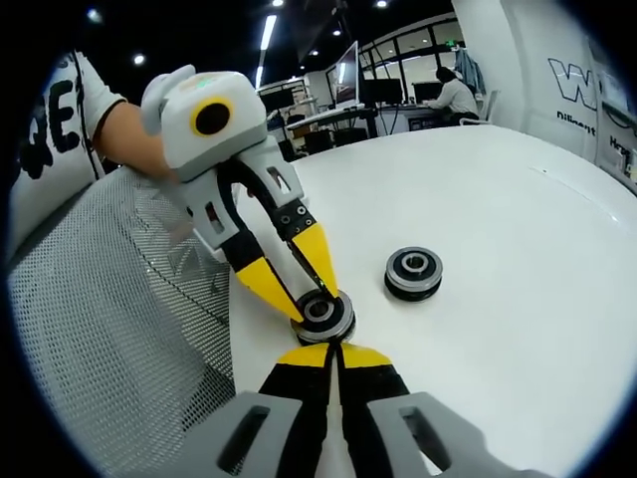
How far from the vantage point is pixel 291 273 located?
0.629ft

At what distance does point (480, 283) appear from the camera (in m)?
0.13

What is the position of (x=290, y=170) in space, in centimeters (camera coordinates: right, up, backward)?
(-2.6, 5.1, -13.9)

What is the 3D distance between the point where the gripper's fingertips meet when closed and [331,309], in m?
0.02

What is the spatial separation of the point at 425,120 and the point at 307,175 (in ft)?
6.12

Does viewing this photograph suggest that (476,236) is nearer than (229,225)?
No

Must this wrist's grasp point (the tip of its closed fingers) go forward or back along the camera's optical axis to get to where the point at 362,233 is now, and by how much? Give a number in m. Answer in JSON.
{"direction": "forward", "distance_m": 0.089}

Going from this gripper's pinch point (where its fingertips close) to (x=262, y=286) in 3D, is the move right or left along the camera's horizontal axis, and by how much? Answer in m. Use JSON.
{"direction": "left", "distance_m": 0.043}

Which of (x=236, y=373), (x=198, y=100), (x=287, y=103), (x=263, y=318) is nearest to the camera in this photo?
(x=198, y=100)

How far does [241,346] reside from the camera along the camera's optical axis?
137 millimetres

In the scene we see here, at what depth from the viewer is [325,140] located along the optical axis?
3078mm

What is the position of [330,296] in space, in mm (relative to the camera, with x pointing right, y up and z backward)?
(2, -33, -132)

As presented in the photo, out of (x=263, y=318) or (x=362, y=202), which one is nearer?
(x=263, y=318)

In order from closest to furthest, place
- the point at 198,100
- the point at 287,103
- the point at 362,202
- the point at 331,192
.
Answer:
the point at 198,100, the point at 362,202, the point at 331,192, the point at 287,103

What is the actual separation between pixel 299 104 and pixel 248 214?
11.599ft

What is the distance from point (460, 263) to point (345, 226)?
0.13 metres

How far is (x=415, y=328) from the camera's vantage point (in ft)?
0.39

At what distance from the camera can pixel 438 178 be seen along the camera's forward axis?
0.28 m

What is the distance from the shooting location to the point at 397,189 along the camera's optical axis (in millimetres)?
281

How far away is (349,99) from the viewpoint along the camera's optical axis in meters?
0.59

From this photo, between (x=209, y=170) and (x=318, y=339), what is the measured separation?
0.422ft

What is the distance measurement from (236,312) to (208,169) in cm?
12.0

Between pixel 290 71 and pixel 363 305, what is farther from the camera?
pixel 290 71

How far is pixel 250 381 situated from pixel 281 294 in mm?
67

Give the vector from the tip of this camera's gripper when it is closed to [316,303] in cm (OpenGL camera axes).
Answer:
(-1.2, 2.3, -0.8)

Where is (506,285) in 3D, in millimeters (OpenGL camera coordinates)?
(137, -32, -116)

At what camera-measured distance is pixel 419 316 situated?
0.410 ft
